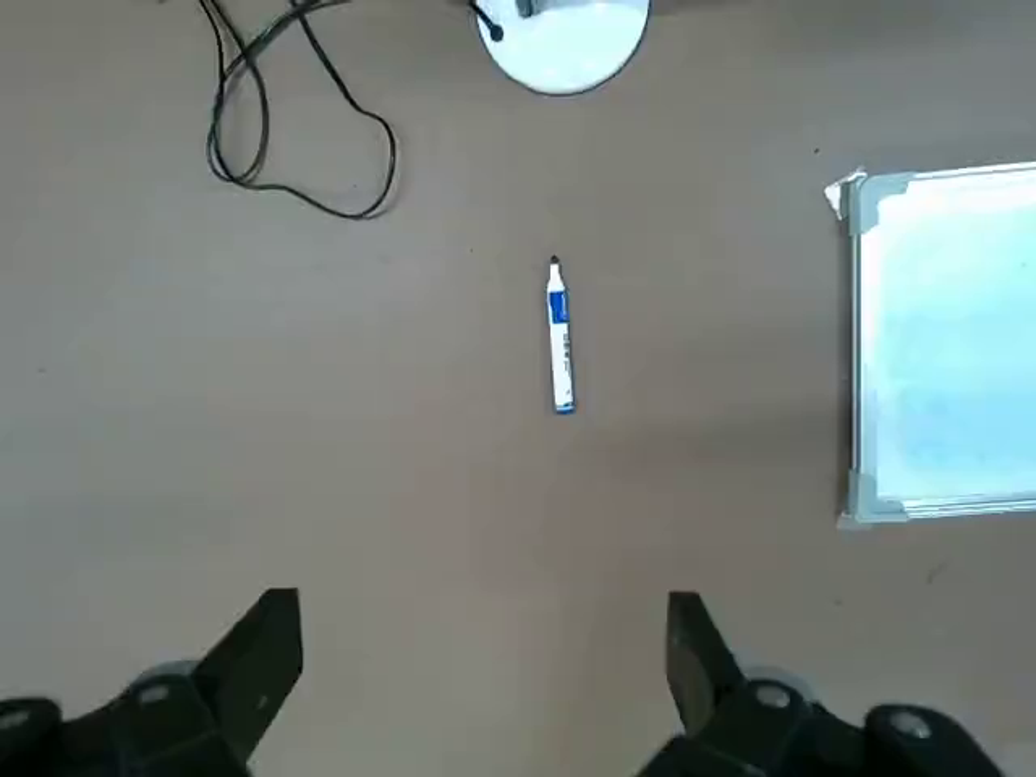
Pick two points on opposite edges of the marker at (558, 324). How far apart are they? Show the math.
Actual size ≈ 13.5 cm
Opposite edges: (555, 256), (564, 413)
Size in pixels = sqrt((564 - 555)^2 + (413 - 256)^2) = 157 px
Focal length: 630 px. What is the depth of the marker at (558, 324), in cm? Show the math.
Depth = focal length * actual size / size in pixels = 630 * 13.5 / 157 = 54.2 cm
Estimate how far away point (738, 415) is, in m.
0.555
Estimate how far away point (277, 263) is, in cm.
55.4
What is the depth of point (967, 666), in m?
0.580
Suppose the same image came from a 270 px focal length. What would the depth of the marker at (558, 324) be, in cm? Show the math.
Depth = focal length * actual size / size in pixels = 270 * 13.5 / 157 = 23.2 cm
